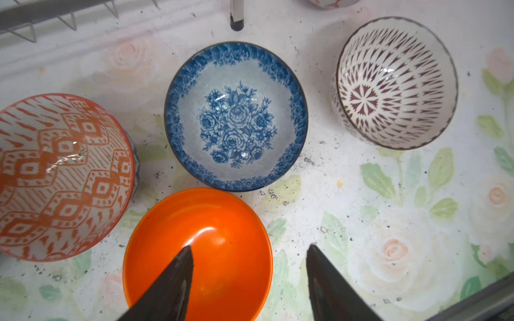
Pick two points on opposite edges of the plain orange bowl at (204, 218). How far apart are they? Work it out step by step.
True size ≈ 11.5 cm
Edges: (125, 254), (271, 254)
Size in the image = 271 - 125 = 146 px
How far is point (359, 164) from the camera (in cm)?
21.4
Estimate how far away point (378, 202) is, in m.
0.212
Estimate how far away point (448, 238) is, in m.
0.216
